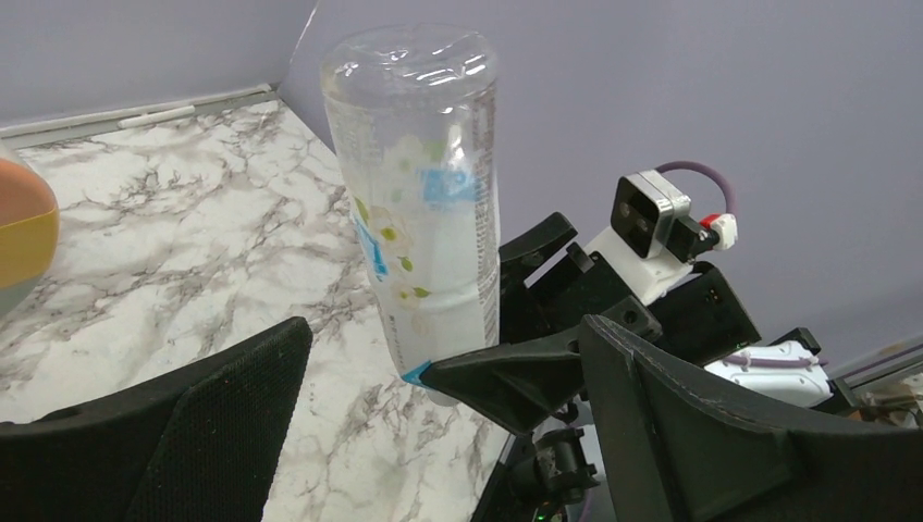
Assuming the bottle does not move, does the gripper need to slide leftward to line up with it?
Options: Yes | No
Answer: Yes
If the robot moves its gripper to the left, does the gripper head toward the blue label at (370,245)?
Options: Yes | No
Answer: Yes
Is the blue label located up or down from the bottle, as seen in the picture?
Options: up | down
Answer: down
